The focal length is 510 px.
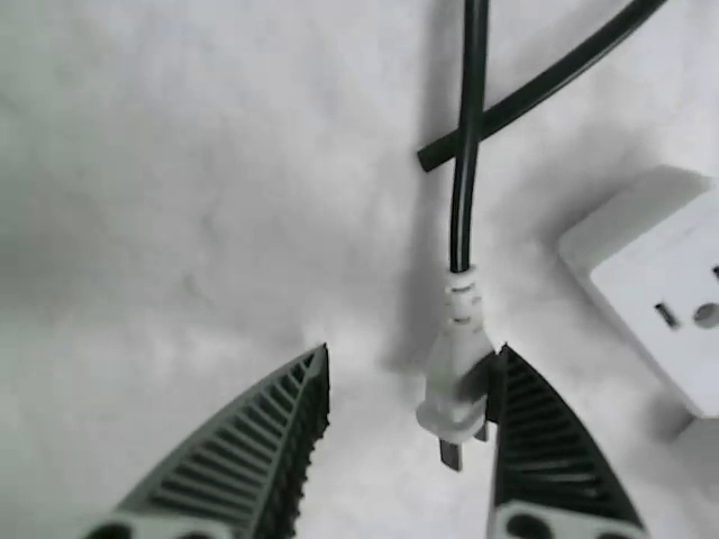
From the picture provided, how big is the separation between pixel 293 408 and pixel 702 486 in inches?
5.72

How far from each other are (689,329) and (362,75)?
9.1 centimetres

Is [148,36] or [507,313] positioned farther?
[507,313]

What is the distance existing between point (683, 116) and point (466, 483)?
0.398 feet

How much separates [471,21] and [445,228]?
47 mm

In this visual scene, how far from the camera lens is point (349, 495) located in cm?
16.7

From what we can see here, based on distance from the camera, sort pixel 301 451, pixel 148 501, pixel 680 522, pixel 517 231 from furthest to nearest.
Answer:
pixel 680 522
pixel 517 231
pixel 301 451
pixel 148 501

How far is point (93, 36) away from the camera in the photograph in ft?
0.366

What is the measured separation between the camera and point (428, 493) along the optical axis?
0.548 ft

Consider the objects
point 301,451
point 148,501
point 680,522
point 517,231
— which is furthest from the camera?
point 680,522

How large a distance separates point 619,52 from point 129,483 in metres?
0.185

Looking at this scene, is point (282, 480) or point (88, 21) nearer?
point (282, 480)

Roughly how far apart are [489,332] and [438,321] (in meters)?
0.015

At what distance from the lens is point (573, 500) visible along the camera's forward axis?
8.1cm

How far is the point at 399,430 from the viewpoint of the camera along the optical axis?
156 millimetres

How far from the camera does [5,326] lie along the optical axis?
0.467ft

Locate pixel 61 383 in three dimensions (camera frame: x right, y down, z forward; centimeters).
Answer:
(-8.8, 3.3, 15.0)

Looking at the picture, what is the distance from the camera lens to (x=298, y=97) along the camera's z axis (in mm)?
116

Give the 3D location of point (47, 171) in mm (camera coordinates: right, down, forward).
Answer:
(-76, -24, 124)

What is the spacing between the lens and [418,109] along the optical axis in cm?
11.6

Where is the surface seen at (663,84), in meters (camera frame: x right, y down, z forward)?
(0.067, -0.042, 0.113)

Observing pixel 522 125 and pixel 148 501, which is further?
pixel 522 125

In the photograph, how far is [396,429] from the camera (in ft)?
0.511
